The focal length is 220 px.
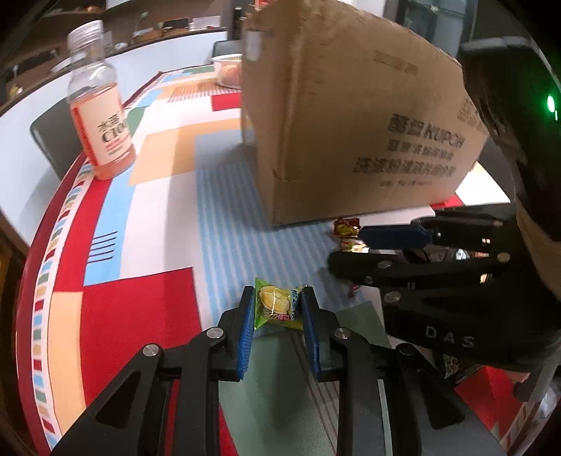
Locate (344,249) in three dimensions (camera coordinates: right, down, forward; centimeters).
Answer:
(4.7, 0.8, 15.0)

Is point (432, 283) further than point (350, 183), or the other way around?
point (350, 183)

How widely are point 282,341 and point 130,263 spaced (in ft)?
0.397

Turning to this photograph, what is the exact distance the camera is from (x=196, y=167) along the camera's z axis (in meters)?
0.204

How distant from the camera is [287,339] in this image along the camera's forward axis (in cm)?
11.6

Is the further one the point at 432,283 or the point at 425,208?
the point at 425,208

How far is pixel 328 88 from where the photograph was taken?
0.081m

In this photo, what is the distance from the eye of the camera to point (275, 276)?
140mm

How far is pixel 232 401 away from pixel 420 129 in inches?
8.02

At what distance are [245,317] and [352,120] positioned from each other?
0.113 metres

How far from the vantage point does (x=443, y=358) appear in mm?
99

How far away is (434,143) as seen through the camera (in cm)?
12.1

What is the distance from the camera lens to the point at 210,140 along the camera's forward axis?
9.49 inches

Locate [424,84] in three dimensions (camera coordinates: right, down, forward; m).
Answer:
(0.086, -0.091, 0.080)

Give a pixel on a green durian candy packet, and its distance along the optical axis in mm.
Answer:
(277,304), 111 mm

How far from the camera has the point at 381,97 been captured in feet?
0.287

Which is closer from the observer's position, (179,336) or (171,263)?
(179,336)

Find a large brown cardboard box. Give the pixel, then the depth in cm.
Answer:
[351,116], 9.6 cm
